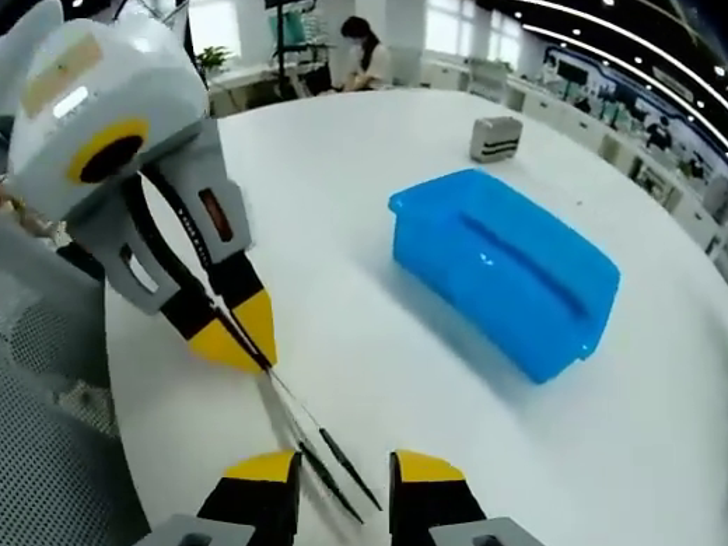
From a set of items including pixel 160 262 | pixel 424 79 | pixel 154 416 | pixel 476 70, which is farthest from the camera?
pixel 424 79

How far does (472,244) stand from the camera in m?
0.260

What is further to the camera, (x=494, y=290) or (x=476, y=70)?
(x=476, y=70)

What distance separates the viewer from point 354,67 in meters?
1.817

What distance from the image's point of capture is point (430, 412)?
15.5 centimetres

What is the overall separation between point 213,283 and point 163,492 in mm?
127

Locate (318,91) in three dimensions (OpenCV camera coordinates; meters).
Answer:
(-0.322, -1.436, 1.994)

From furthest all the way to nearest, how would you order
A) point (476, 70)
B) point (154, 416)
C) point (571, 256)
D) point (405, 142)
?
point (476, 70) → point (405, 142) → point (571, 256) → point (154, 416)

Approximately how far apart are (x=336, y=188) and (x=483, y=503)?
315 millimetres

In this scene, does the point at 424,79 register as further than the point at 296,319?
Yes

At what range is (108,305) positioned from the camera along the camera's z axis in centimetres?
19.4

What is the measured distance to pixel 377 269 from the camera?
233 millimetres

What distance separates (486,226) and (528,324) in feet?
0.457

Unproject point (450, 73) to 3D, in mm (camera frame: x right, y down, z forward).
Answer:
(931, -2124, 2514)

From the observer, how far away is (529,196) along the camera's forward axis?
0.350 m

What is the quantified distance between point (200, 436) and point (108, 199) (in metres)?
0.137

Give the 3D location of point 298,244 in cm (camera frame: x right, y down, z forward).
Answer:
(-5.6, -2.5, 25.2)

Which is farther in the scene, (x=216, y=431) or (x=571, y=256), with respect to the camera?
(x=571, y=256)

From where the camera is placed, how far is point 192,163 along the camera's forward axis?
0.107 meters

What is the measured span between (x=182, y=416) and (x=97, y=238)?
11.6cm

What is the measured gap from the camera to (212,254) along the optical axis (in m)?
0.126

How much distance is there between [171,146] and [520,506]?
0.804 ft

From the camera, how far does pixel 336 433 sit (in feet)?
0.472
